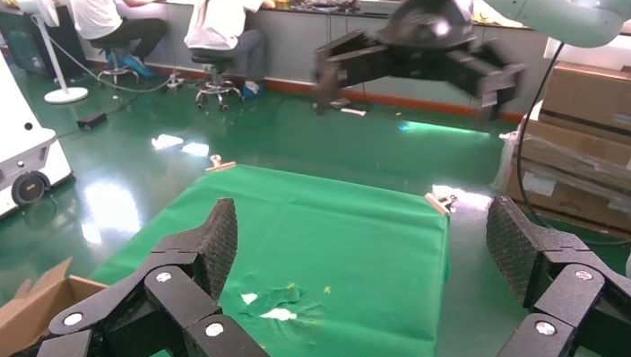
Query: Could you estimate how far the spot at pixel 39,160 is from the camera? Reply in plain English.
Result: Depth: 2.22 metres.
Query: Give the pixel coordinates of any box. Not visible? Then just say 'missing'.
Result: 2,324
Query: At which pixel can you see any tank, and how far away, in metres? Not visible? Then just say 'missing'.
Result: missing
